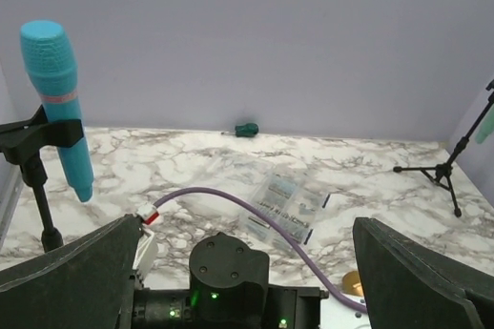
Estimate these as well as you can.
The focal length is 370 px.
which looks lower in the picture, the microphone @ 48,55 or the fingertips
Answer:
The fingertips.
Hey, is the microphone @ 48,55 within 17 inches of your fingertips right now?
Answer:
Yes.
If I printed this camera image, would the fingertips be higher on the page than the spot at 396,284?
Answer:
Yes.
